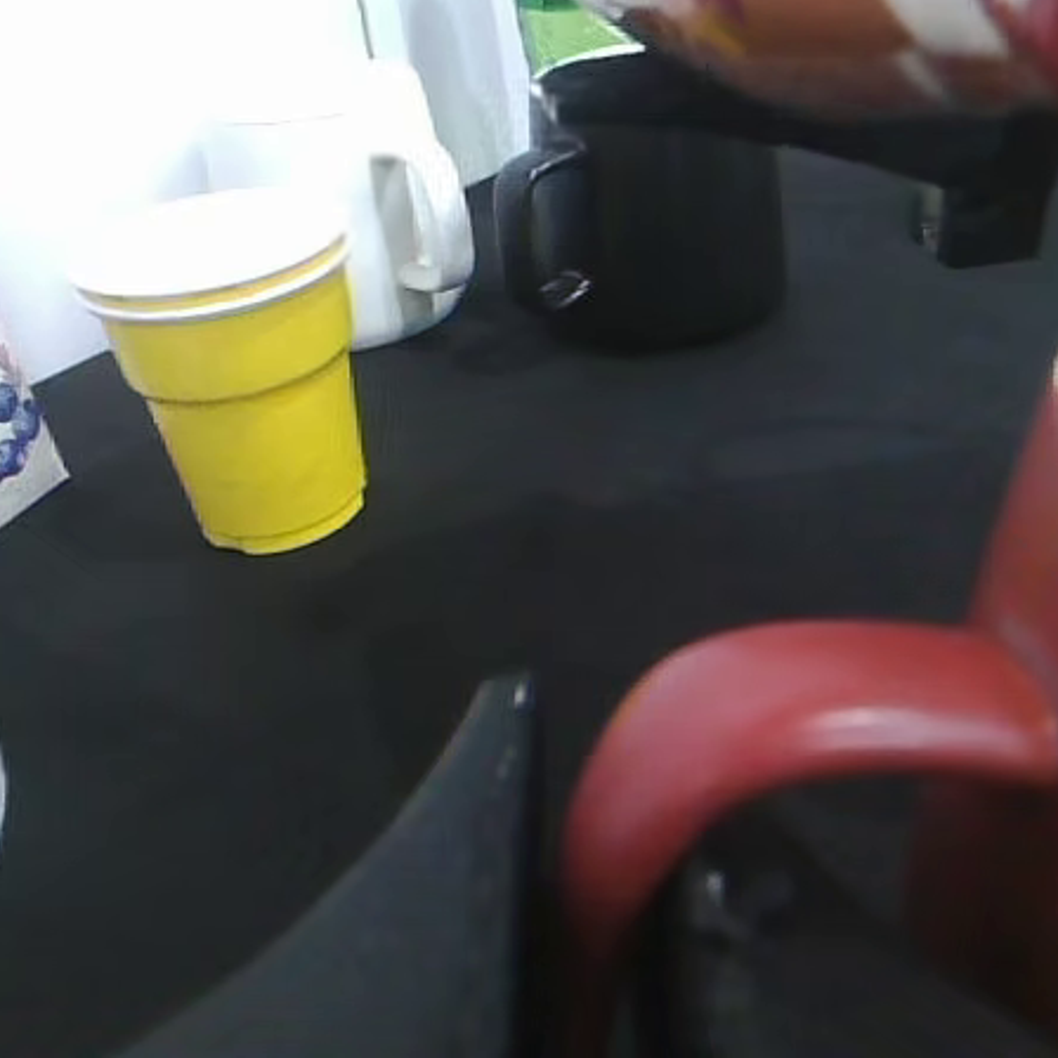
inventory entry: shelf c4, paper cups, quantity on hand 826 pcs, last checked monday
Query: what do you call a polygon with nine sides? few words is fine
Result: a nonagon
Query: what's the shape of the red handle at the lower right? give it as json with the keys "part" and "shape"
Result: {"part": "red handle", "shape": "curved loop"}
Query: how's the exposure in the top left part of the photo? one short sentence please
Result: the top left is overexposed and washed out to white.
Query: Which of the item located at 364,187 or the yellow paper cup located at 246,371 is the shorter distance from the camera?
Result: the yellow paper cup
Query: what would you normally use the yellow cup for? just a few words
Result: holding drinks
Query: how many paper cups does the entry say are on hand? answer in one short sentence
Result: the entry lists 826 pcs on hand.
